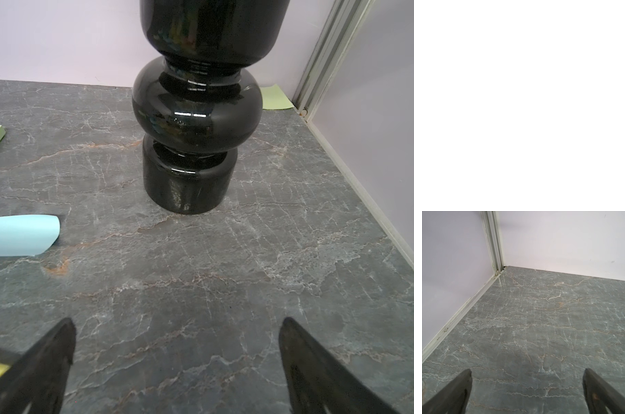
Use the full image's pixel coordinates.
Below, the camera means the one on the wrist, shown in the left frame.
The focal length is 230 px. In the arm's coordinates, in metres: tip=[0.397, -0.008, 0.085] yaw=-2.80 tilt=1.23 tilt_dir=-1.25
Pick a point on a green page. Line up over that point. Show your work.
Green page: at (276, 97)
Spot straight below the gripper: (169, 371)
Gap right in the picture ≈ 0.173 m
Gap up in the picture ≈ 0.365 m
Picture right, in the arm's axes = (cos(yaw), sin(yaw)) = (cos(-2.80), sin(-2.80)) = (-0.942, -0.335)
Picture up, in the arm's axes = (-sin(yaw), cos(yaw)) = (0.335, -0.942)
Move = gap right · picture right + gap up · picture up = 0.173 · (-0.942, -0.335) + 0.365 · (0.335, -0.942) = (-0.041, -0.402) m
New position = tip + move = (0.397, -0.008) + (-0.041, -0.402) = (0.356, -0.410) m
Distance to move = √((-0.041)² + (-0.402)²) = 0.404 m
Lined up before moving (within 0.02 m)? 0.404 ≥ 0.02, so no
